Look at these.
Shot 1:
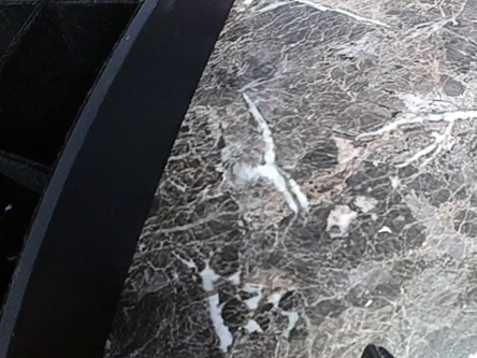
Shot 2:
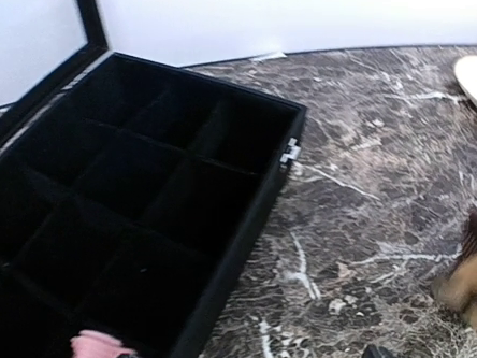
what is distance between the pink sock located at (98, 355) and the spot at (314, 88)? 417mm
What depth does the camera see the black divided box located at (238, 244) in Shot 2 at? 257mm
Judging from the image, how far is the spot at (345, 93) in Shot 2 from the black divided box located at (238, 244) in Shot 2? 319mm
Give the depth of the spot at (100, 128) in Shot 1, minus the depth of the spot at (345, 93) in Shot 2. -374mm
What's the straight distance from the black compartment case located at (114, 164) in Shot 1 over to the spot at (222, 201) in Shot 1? 61mm
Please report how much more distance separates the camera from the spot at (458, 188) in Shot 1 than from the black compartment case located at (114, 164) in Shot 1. 39mm
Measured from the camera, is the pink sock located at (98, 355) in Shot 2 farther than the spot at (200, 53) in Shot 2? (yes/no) No
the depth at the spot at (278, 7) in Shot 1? 219mm
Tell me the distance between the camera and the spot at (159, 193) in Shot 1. 178mm
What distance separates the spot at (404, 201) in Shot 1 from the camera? 169mm
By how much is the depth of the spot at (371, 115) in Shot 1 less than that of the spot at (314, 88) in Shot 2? 305mm
